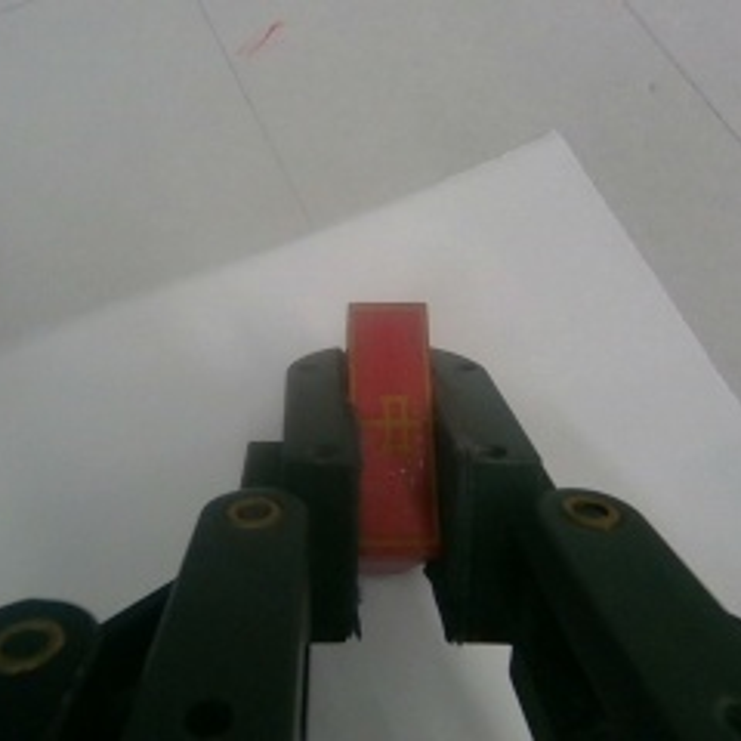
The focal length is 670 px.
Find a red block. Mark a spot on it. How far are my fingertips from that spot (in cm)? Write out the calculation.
Where the fingertips would meet: pixel (372, 408), depth ≈ 11.2 cm
Red block: pixel (387, 325), depth ≈ 9.6 cm
Forward = object depth - fingertip depth = 9.6 - 11.2 = -1.6 cm
Right of the fingertips ≈ 0.1 cm
Down from the fingertips ≈ -1.3 cm
Straight-line distance = sqrt(forward^2 + right^2 + down^2) = sqrt((-1.6)^2 + 0.1^2 + (-1.3)^2) = 2.1 cm
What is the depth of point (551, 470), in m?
0.121
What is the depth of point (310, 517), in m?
0.077
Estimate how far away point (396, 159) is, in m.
0.148
